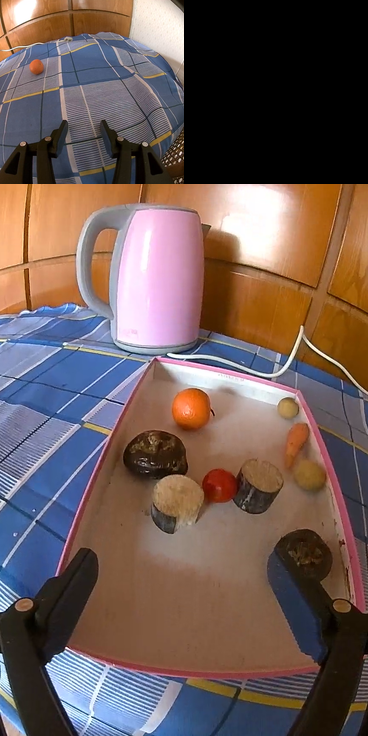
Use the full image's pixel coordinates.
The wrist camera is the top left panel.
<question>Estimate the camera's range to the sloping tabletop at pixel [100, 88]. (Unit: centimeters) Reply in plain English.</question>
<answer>Around 16.8 cm.</answer>
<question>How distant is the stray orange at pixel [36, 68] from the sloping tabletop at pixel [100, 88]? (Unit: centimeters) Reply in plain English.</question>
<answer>Roughly 16.0 cm in a straight line.</answer>
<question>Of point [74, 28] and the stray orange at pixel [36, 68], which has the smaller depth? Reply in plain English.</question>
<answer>The stray orange at pixel [36, 68] sits closer.</answer>
